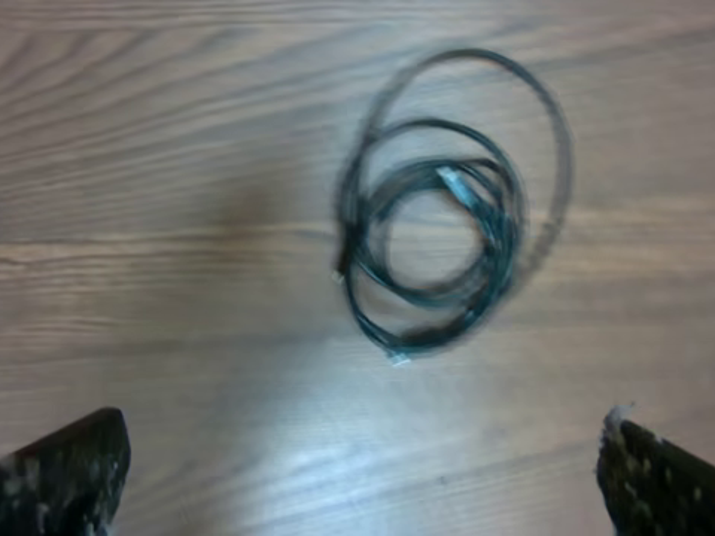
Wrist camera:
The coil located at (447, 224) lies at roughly 32 centimeters from the camera.
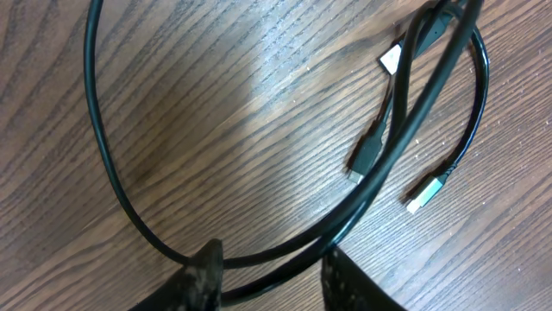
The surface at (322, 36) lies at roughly 15 centimeters from the camera.
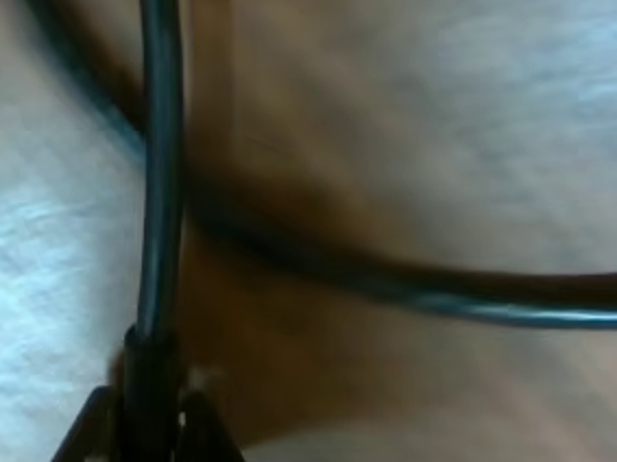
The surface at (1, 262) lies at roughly 9 centimeters from the camera.
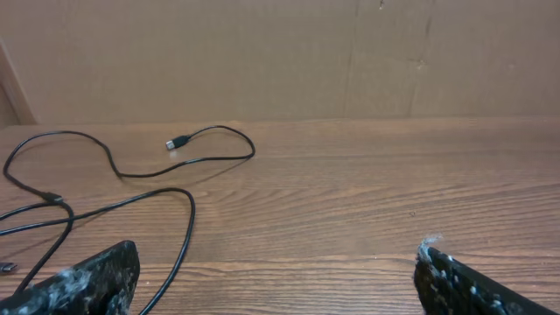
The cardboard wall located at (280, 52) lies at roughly 55 centimeters from the camera.
